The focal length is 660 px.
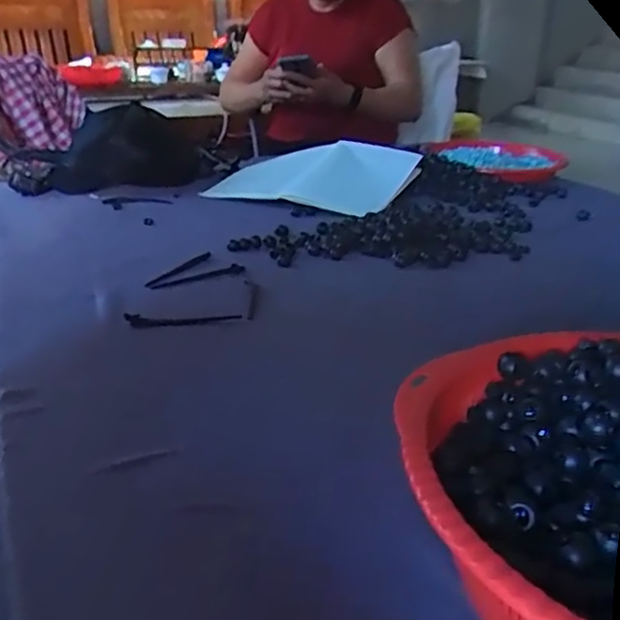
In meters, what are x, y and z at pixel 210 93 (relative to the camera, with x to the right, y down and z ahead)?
(-0.377, -0.823, 2.490)

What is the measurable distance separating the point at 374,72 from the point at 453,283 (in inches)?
37.49

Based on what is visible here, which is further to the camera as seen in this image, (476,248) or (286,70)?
(286,70)

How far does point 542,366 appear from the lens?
1.142 feet

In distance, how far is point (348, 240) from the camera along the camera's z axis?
0.776 metres

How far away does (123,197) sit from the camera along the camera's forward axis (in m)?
0.955

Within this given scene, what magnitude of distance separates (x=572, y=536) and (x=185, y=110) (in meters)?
2.317

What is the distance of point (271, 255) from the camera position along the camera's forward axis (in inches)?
29.11

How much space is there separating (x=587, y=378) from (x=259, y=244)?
0.489m

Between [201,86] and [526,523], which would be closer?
[526,523]

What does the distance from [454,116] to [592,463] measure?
1838mm

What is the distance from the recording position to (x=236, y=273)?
0.690 meters

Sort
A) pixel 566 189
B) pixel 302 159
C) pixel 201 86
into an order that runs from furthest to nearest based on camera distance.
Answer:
pixel 201 86
pixel 302 159
pixel 566 189

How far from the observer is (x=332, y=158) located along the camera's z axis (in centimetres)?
103.3

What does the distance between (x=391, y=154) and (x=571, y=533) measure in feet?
2.624

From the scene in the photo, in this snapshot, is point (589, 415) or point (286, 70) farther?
point (286, 70)

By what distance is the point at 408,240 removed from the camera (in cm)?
75.2

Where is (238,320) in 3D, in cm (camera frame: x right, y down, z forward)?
(-6.5, 1.0, 59.1)

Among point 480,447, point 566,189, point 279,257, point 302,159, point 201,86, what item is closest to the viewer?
point 480,447

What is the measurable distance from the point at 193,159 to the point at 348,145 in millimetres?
270

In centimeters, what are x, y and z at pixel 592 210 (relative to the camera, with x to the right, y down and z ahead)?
(38.8, -13.6, 90.0)

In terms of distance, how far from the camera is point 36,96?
166.2 cm

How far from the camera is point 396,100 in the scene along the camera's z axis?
150.1cm
